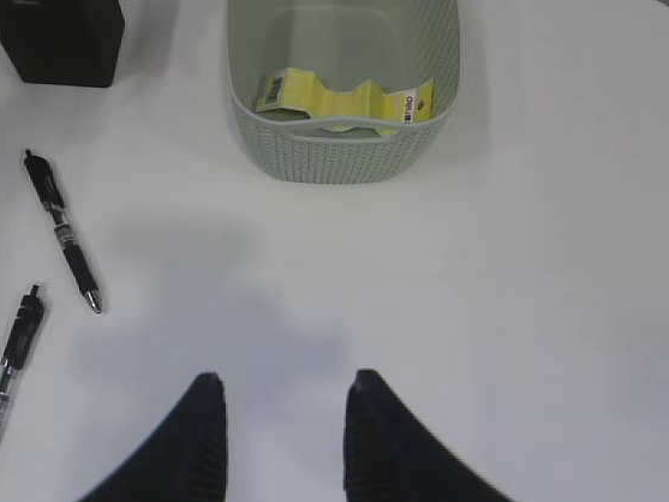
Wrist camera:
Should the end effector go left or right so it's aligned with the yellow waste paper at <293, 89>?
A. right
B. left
A. right
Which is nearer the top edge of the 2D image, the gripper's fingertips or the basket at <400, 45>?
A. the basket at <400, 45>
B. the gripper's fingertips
A. the basket at <400, 45>
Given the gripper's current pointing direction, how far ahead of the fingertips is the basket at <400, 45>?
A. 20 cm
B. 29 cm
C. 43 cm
C. 43 cm
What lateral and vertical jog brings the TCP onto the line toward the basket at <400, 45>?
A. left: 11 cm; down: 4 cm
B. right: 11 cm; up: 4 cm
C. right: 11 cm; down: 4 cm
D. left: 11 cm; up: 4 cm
B. right: 11 cm; up: 4 cm
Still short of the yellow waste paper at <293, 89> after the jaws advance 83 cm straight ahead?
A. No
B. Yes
A. No
